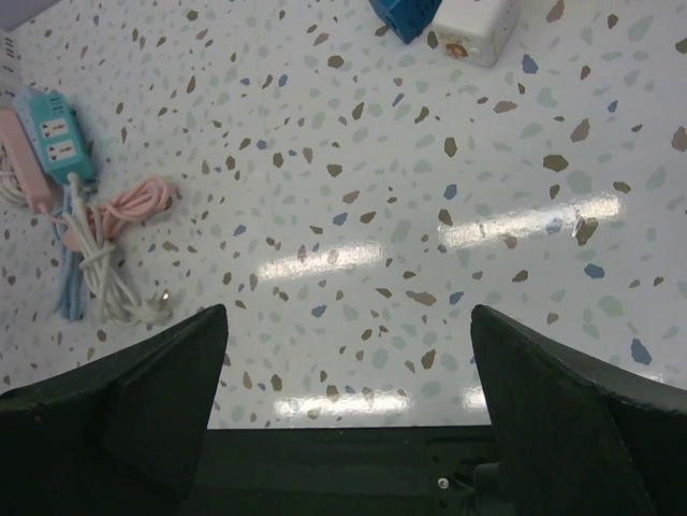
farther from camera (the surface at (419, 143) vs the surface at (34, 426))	The surface at (419, 143)
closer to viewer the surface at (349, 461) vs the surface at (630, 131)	The surface at (630, 131)
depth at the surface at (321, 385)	17.9 inches
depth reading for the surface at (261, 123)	20.4 inches
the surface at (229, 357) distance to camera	19.9 inches
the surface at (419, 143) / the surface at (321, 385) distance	10.8 inches
